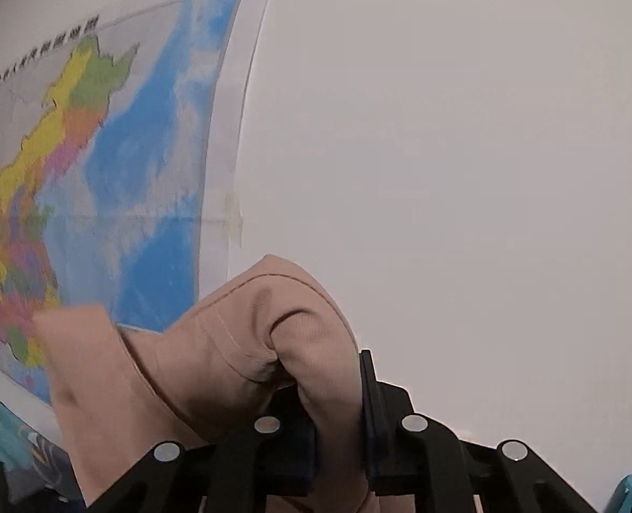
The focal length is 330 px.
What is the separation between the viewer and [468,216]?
0.923 ft

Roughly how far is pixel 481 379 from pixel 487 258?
0.121m

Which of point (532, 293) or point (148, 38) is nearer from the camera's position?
point (532, 293)

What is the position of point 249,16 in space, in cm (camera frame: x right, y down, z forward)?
(-8.2, -28.6, 31.0)

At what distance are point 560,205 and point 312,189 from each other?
0.251 metres

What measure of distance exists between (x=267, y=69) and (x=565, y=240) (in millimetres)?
355

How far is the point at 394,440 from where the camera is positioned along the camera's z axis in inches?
2.69

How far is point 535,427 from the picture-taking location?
0.888 ft

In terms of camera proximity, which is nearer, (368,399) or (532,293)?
(368,399)

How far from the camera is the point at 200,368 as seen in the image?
92mm

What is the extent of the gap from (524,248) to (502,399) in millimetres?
156

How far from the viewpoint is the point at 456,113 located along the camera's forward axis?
10.99 inches

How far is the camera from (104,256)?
355 millimetres

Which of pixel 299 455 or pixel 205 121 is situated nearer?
pixel 299 455

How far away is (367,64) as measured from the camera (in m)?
0.291

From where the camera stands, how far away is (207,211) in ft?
1.090

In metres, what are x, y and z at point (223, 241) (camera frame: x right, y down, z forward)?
(-0.095, -0.016, 0.331)
